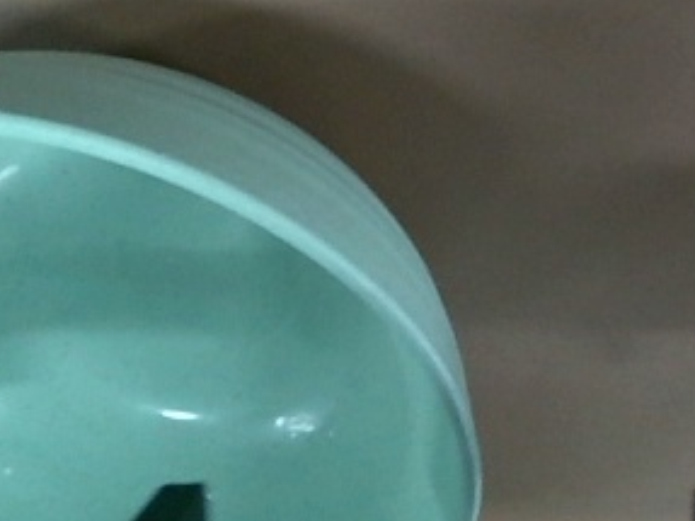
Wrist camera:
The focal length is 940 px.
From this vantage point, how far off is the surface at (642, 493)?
approximately 23.7cm
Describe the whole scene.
A shiny, pale green bowl sits on a plain brownish surface, with only part of it in the frame. Light reflects off its smooth inside, and shadows fall on the surface around it. A small dark shape pokes in at the bottom edge, probably part of the gripper.
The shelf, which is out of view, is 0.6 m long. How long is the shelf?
The shelf is 0.6 m long.
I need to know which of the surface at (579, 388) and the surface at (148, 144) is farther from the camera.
the surface at (579, 388)
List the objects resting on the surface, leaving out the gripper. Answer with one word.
Bowl
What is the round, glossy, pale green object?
It is a bowl.
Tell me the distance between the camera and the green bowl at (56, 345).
approximately 21.3cm
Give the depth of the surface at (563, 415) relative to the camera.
approximately 22.3cm
